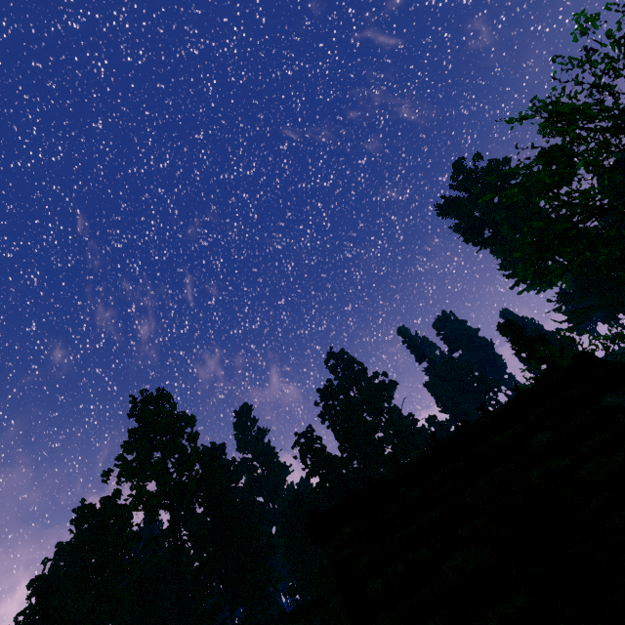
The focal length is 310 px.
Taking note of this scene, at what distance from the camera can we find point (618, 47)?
34.1 feet

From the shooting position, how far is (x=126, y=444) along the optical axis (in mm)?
58500

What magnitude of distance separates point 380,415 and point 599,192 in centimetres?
7396

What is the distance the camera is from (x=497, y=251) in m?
76.8

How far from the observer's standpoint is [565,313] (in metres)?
69.1

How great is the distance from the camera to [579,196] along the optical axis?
10992mm

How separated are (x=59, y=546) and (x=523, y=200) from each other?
378 ft

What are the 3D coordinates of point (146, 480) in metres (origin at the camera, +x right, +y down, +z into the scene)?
(-31.15, 31.70, 58.81)

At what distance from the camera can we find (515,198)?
15977 mm

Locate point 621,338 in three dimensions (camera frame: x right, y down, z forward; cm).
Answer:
(2436, 204, 2462)

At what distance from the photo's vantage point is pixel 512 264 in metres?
74.2

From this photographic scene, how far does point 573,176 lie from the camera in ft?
49.7

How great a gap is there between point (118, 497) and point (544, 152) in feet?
244

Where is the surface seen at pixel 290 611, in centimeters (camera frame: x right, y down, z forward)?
(-158, 2158, 2253)

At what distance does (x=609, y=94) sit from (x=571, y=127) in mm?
3013

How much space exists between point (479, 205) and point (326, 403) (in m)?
60.7

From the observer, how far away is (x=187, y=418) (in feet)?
204
